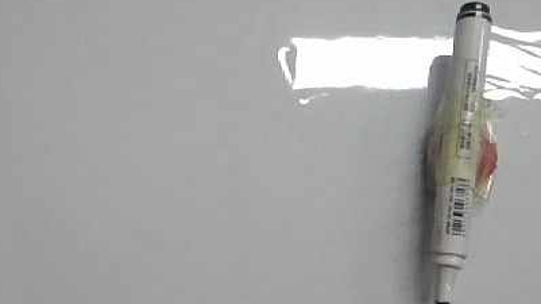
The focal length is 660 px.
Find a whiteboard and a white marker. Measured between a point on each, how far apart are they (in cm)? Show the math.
Whiteboard: pixel (139, 122), depth ~ 29.7 cm
White marker: pixel (460, 141), depth ~ 27.6 cm
Offset across the image ~ 13.8 cm
Depth offset = 29.7 - 27.6 = 2.1 cm
Straight-line distance = sqrt(offset across the image**2 + depth offset**2) = sqrt(13.8**2 + 2.1**2) = 14.0 cm
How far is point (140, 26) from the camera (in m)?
0.311
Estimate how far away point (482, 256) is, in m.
0.289
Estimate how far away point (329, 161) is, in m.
0.297
